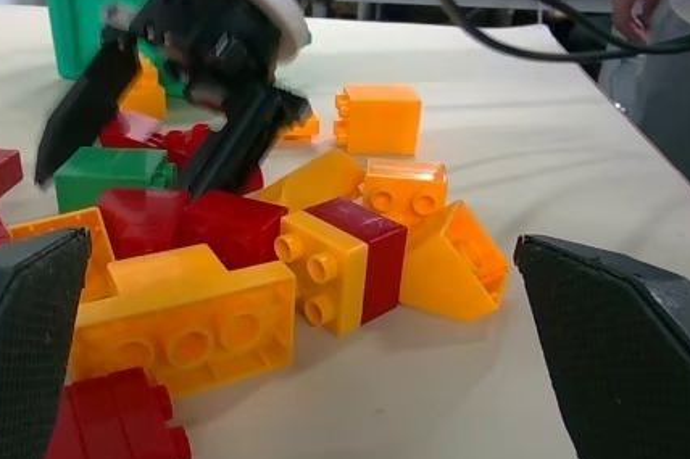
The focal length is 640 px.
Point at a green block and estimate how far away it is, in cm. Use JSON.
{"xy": [100, 169], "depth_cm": 25.0}
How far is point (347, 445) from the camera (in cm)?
17.2
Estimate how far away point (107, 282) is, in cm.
18.9
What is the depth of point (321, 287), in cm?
20.5
